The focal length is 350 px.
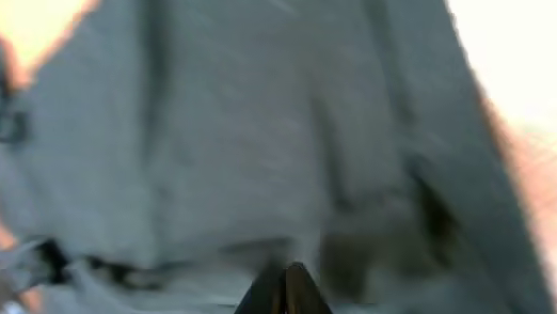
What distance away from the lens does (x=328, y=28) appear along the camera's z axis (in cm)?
11.1

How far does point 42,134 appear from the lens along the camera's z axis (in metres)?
0.298

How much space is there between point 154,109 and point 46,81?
0.442ft

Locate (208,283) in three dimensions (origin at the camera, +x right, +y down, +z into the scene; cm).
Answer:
(-4.0, 7.2, 19.9)

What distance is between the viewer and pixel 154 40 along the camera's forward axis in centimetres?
16.8

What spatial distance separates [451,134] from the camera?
9.7 centimetres

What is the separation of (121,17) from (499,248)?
194 mm

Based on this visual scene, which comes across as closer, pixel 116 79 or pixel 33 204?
pixel 116 79

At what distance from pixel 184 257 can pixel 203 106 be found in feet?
0.332

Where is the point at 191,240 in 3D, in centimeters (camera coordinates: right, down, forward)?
(-5.0, 4.8, 20.0)

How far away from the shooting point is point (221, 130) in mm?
156

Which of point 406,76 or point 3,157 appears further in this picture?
point 3,157

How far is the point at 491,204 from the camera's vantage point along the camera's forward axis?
0.315 ft

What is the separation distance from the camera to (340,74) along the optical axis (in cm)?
11.3

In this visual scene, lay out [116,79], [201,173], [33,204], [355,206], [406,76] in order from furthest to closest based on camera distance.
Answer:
[33,204] → [116,79] → [201,173] → [355,206] → [406,76]

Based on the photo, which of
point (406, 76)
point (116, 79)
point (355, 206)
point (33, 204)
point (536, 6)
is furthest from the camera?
point (33, 204)

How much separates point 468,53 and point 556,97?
0.023m

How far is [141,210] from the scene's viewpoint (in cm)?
22.7

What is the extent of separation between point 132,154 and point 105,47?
0.063m

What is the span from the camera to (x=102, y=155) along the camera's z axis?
0.781ft

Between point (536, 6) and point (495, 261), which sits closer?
point (536, 6)

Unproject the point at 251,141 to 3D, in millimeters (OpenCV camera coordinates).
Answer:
(-11, -7, 147)
